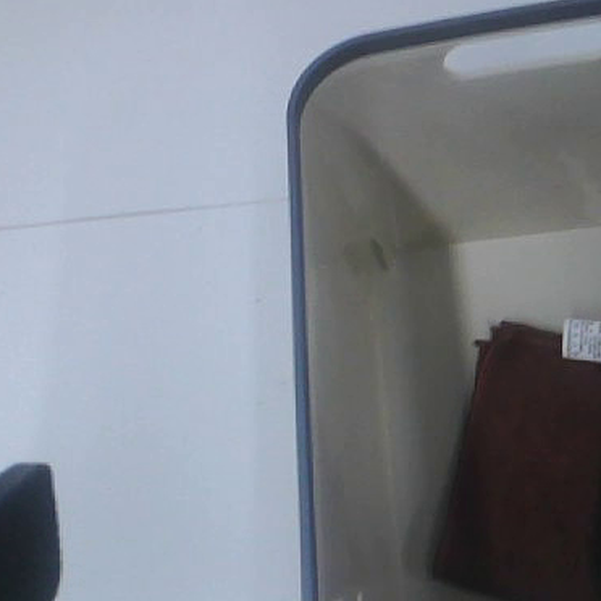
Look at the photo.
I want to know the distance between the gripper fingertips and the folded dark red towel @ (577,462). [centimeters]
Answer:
41.0
